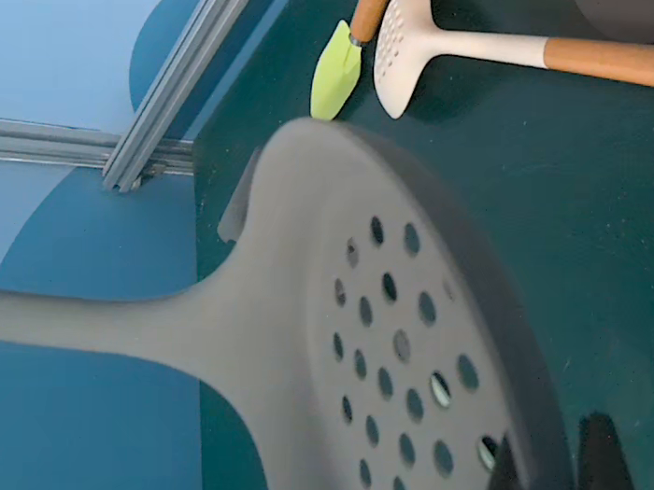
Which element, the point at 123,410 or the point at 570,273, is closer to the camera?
the point at 570,273

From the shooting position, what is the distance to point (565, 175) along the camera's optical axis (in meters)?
0.36

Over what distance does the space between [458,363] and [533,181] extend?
28.4 centimetres

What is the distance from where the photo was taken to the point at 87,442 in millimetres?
837

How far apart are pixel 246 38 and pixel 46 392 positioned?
40.9 cm

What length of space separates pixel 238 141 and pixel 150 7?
169 millimetres

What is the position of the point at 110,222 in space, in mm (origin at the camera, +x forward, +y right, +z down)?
(929, -253, -37)

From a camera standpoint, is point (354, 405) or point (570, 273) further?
point (570, 273)

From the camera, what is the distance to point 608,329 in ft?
1.09

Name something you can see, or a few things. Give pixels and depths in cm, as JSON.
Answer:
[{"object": "green trowel", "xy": [332, 76], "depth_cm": 60.8}, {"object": "wooden handle", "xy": [604, 55], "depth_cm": 30.1}]

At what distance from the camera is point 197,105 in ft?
2.90

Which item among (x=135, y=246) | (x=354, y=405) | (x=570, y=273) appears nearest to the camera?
(x=354, y=405)

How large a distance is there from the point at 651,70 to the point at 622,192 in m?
0.07

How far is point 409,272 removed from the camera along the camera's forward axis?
13.3 cm

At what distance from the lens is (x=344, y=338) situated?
0.539 feet

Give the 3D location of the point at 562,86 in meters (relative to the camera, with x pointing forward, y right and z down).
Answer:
(0.362, 0.143, -0.089)

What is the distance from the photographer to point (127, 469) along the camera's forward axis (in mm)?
839

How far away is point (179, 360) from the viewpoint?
0.656ft
